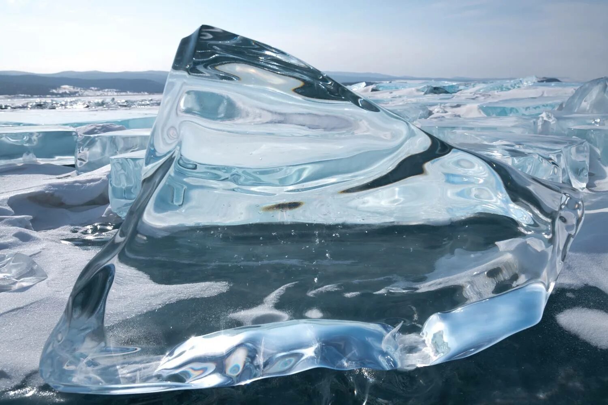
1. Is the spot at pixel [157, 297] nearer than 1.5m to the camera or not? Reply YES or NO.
YES
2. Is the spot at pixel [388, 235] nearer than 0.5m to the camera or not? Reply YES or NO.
NO
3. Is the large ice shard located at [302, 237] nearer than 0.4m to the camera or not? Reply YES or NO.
NO
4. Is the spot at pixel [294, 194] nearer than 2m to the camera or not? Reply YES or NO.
YES
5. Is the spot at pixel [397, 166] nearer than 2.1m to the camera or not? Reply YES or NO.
YES
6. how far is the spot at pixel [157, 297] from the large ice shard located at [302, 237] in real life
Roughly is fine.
22cm
